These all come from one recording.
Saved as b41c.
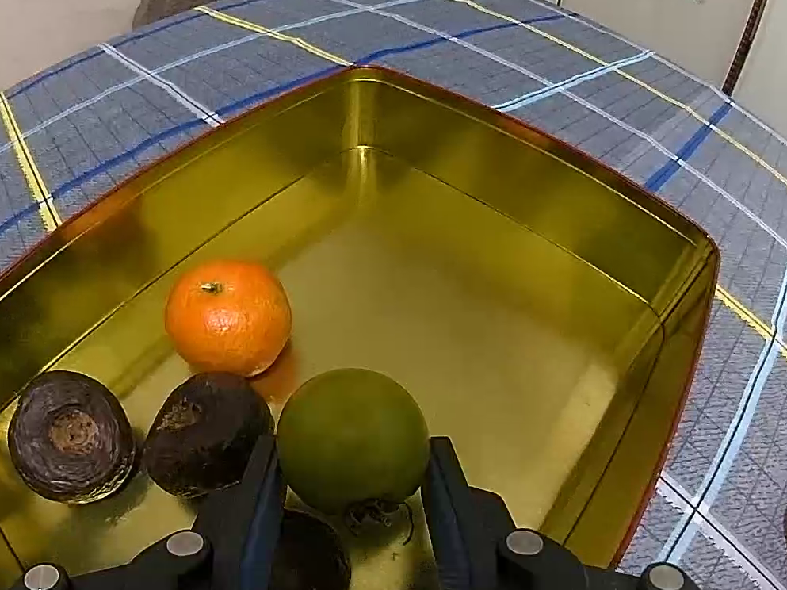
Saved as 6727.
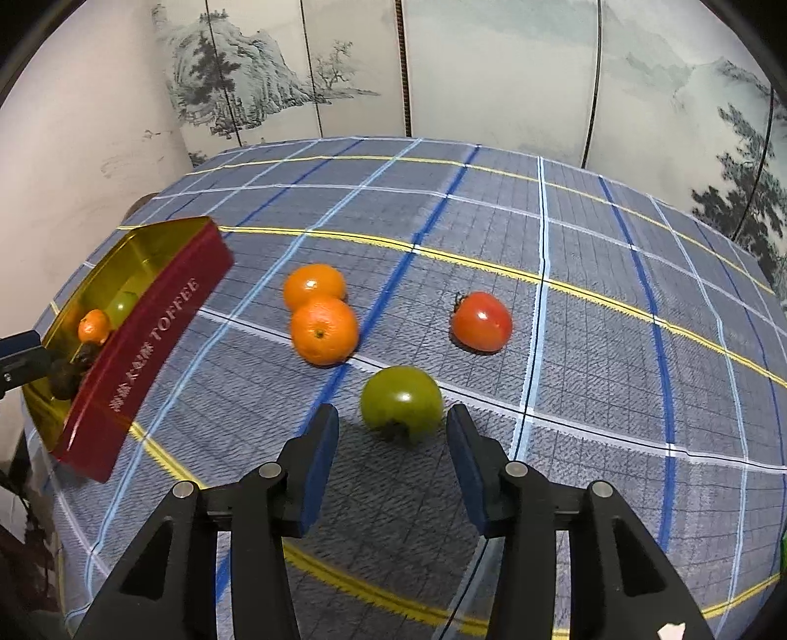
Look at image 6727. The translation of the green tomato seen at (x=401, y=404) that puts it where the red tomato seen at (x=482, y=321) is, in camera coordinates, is 0.044 metres right, 0.035 metres up and 0.033 metres forward.
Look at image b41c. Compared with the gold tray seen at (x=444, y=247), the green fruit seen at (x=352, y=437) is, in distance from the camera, closer.
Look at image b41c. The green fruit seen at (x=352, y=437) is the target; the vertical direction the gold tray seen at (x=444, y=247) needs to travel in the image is down.
